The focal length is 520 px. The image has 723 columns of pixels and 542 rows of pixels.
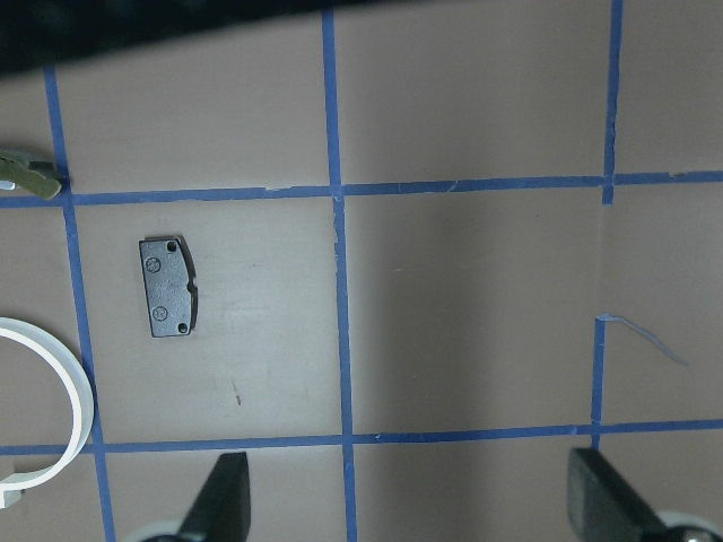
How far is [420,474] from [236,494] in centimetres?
42.1

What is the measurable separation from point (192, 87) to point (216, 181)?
8.1cm

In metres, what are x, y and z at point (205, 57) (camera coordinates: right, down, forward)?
(-0.136, -0.185, 0.447)

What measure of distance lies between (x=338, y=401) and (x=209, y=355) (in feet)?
0.425

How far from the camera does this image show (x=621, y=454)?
516 mm

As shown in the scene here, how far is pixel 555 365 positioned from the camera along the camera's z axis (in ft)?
1.636

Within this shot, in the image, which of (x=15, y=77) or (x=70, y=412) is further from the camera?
(x=70, y=412)

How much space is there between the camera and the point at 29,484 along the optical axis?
0.489 m

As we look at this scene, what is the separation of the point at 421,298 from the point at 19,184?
1.184ft

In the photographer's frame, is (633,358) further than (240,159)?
Yes

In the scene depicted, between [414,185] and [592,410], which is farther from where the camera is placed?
[592,410]

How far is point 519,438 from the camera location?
1.679 ft

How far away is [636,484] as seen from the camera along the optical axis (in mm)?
523

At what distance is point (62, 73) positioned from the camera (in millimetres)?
448

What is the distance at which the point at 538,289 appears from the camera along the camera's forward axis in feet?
1.593

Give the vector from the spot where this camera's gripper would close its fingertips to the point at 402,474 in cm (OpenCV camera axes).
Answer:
(2.5, 14.2, 35.7)

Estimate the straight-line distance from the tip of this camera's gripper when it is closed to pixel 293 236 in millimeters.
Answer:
336

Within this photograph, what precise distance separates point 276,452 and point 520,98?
399 millimetres

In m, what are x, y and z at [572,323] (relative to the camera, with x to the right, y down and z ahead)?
(0.195, 0.047, 0.492)

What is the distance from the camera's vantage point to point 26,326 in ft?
1.572

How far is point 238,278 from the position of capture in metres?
0.480

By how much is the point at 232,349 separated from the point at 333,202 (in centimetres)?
16.8

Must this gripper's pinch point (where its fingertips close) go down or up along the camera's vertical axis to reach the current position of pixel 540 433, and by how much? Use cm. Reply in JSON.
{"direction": "down", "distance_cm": 9.9}

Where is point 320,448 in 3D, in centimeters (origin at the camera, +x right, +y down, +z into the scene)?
(-4.3, 17.2, 51.1)

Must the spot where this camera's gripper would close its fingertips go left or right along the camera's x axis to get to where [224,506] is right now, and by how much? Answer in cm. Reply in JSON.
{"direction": "left", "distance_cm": 4.5}
